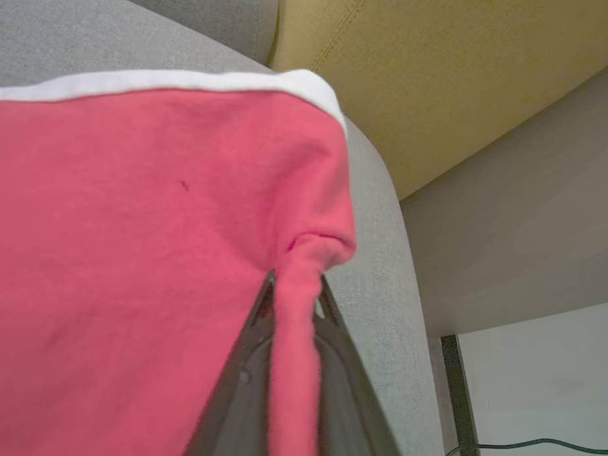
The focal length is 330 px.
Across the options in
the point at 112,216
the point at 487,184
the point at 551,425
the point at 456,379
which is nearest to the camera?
the point at 112,216

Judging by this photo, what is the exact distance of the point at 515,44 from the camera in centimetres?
34.2

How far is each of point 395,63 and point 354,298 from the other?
27.5 centimetres

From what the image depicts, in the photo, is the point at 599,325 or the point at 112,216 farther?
the point at 599,325

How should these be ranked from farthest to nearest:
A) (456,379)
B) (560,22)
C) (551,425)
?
(456,379), (551,425), (560,22)

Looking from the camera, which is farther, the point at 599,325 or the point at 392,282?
the point at 599,325

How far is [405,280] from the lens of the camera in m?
0.26

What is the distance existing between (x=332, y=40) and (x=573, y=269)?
390 millimetres

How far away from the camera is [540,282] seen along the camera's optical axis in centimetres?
43.8

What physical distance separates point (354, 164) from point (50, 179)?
227 millimetres

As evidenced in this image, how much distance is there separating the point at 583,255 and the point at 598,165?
105 millimetres

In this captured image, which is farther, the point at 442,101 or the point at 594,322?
the point at 594,322

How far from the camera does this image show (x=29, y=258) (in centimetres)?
12.1

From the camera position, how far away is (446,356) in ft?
2.44

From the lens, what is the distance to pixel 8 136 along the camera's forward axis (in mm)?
137

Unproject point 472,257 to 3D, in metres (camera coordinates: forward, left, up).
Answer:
(0.490, -0.249, -0.044)

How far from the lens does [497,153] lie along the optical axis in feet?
1.58

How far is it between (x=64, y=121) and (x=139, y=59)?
0.256ft

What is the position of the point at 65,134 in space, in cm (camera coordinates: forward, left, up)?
(15.0, 11.2, 4.4)

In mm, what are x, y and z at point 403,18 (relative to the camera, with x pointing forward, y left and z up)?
(326, -94, 200)

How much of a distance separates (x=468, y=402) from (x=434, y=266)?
37.5 centimetres

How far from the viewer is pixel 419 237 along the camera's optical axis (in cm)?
56.6

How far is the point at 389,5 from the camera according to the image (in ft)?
1.05
